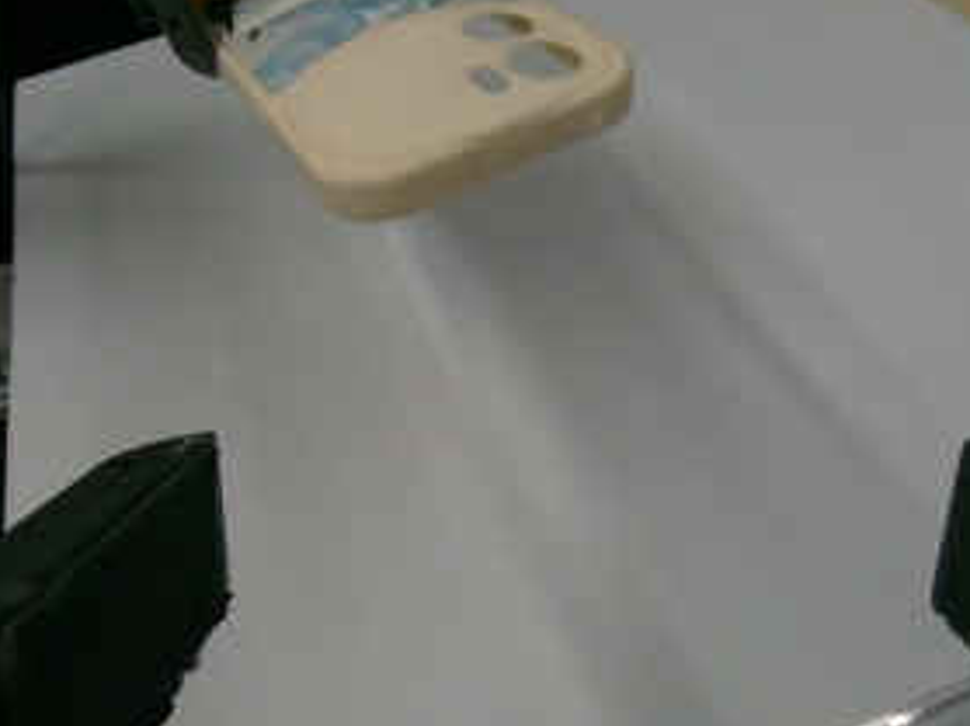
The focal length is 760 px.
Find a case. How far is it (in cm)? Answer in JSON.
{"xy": [439, 92], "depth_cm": 17.4}
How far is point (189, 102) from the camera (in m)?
0.46
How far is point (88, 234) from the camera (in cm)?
39.7
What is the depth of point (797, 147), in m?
0.34
